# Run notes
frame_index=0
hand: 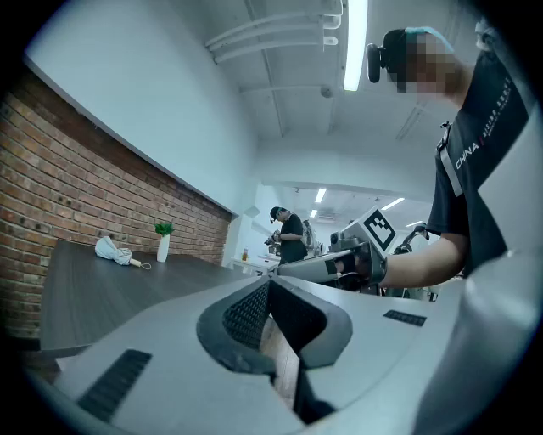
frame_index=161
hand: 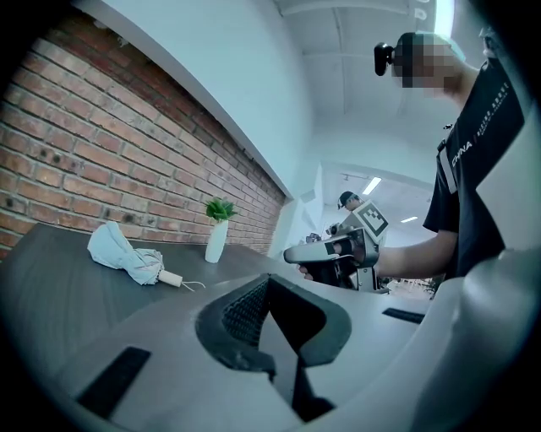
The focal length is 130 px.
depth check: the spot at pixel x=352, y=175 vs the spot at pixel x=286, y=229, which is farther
The spot at pixel x=352, y=175
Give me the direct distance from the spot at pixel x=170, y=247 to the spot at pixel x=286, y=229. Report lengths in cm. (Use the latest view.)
139 cm
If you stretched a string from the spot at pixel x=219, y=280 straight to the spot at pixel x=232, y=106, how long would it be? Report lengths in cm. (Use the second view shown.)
78 cm
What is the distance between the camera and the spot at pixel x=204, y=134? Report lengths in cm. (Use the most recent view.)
56 cm
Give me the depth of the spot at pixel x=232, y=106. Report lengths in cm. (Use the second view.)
51 cm
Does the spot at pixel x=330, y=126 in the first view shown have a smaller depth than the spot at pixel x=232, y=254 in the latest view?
No
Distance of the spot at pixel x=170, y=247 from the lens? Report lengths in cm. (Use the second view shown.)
49 cm
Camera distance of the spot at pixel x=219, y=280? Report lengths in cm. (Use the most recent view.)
41 cm
